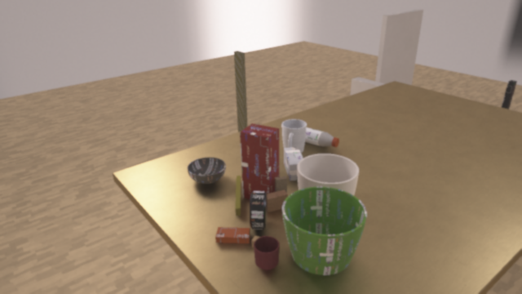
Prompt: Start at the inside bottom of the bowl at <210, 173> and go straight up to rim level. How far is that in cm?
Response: 3.8 cm

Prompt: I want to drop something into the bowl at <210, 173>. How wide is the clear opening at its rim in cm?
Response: 10.2 cm

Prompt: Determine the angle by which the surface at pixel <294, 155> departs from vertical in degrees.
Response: 90°

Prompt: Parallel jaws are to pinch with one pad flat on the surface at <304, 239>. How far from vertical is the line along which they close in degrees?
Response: 84°

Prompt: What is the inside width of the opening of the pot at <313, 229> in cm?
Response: 15.5 cm

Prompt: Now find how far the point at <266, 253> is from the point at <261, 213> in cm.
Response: 10.5 cm

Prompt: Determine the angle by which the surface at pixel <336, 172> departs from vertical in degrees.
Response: 5°

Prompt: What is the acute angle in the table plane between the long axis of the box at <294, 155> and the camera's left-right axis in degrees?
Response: 84°

